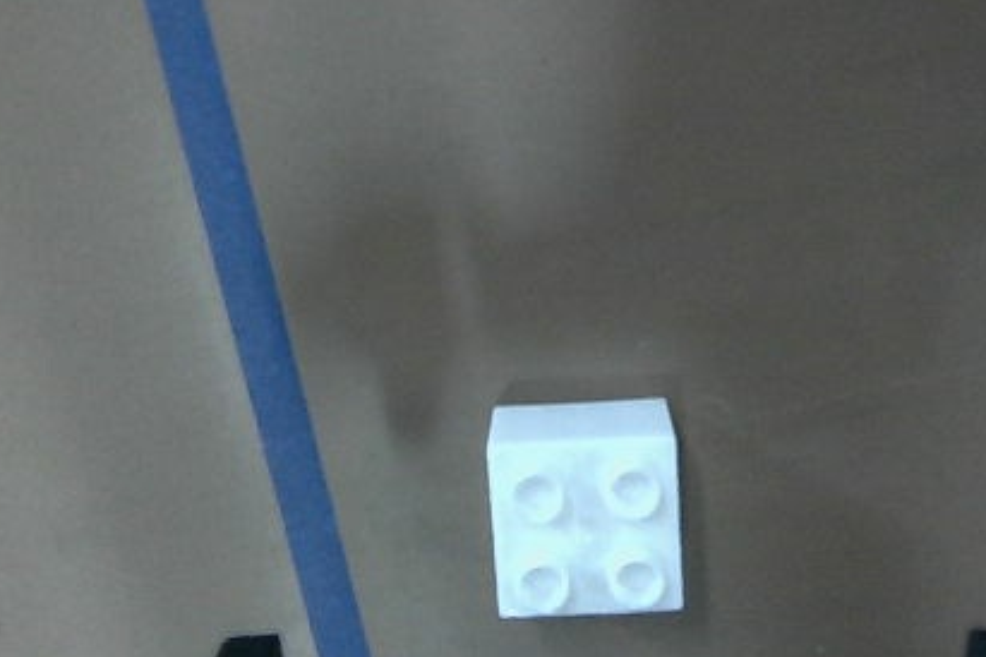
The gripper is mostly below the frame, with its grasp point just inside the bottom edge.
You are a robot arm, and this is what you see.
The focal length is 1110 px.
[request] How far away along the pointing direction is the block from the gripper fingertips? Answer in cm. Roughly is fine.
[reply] 3
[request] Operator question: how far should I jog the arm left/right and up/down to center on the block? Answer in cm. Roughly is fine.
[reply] left by 1 and up by 1
